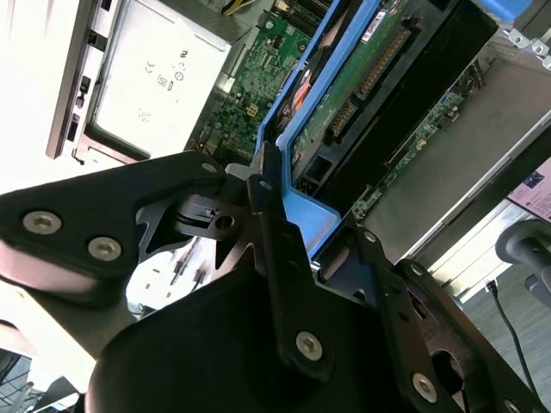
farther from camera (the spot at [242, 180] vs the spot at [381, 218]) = the spot at [381, 218]
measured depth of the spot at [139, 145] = 29.6 cm
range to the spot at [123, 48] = 25.4 cm
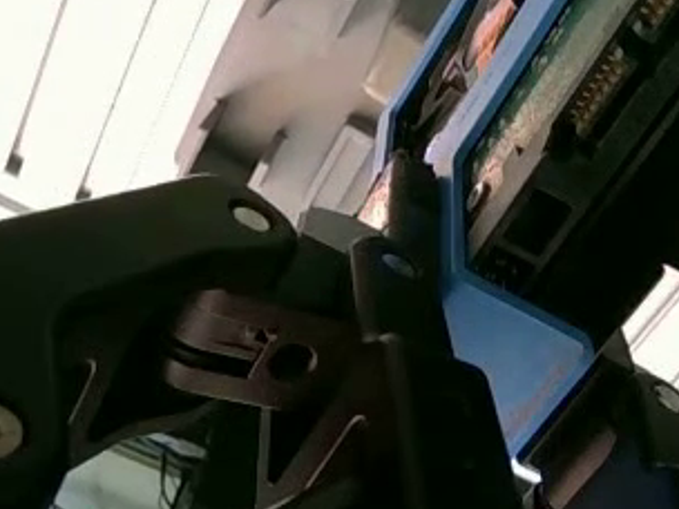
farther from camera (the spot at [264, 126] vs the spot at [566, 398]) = the spot at [264, 126]
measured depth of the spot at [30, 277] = 8.8 cm
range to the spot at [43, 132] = 49.5 cm
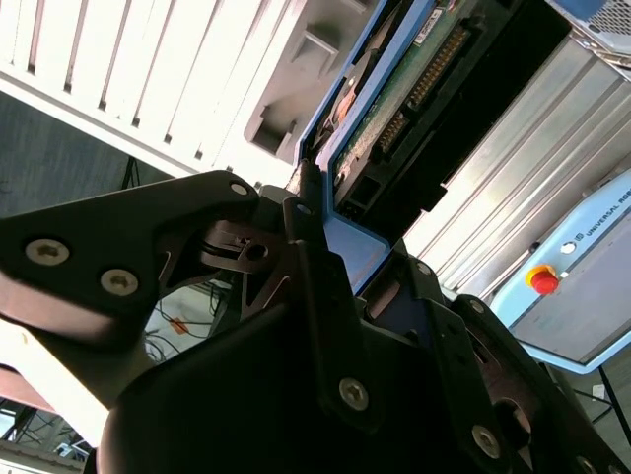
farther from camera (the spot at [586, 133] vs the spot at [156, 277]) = the spot at [586, 133]
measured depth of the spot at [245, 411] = 6.3 cm
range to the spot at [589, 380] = 180.8 cm
